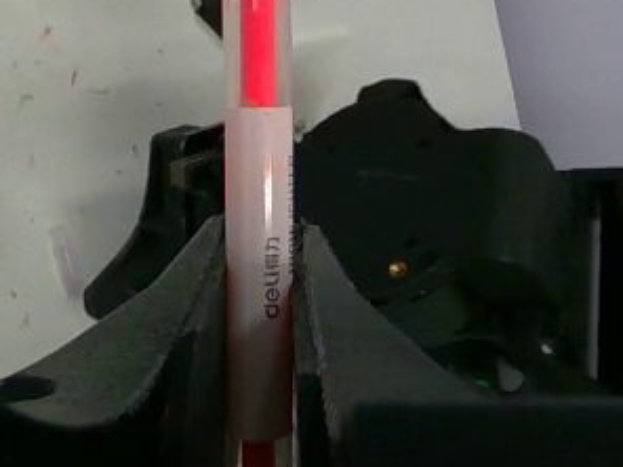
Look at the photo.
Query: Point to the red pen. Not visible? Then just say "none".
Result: x=253, y=53
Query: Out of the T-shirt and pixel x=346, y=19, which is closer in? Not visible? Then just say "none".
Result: none
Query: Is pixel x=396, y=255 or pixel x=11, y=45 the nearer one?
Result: pixel x=396, y=255
